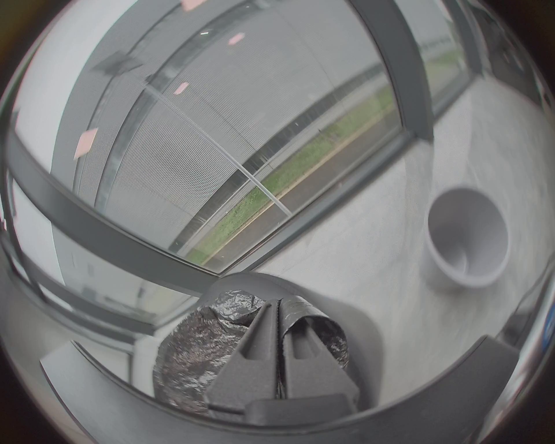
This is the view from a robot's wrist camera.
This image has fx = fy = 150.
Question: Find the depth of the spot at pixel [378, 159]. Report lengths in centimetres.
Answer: 61.6 centimetres

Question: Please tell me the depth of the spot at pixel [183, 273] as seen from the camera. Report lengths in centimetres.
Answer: 71.3 centimetres

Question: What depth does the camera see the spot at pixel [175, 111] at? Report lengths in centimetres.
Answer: 35.3 centimetres

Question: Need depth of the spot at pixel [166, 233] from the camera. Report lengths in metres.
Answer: 0.616 metres

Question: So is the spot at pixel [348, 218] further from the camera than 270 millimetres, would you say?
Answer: yes

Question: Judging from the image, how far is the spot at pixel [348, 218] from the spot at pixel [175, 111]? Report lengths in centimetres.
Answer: 78.3 centimetres

